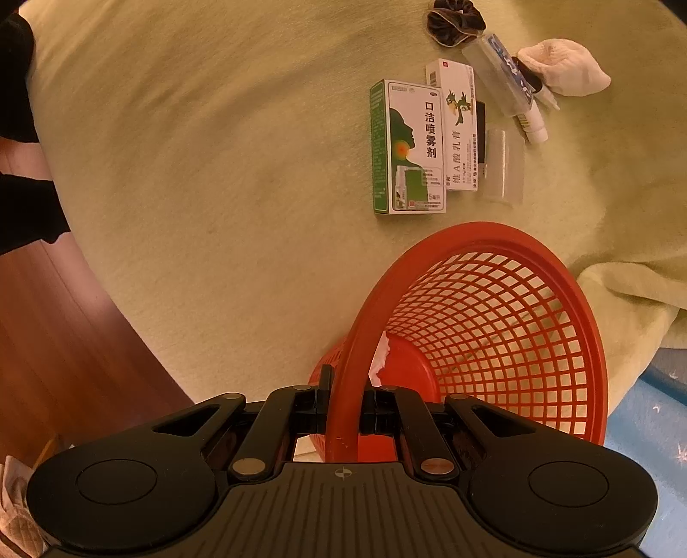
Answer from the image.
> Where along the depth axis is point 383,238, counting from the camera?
Maybe 250 millimetres.
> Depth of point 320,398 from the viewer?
Approximately 99 millimetres.
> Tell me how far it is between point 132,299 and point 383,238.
The distance is about 256 millimetres.
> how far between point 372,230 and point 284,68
Close to 183 millimetres.
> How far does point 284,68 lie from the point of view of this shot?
It's about 196 millimetres away.
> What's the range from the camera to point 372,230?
It's about 247 millimetres away.
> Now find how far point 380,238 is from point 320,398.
It comes to 181 millimetres.
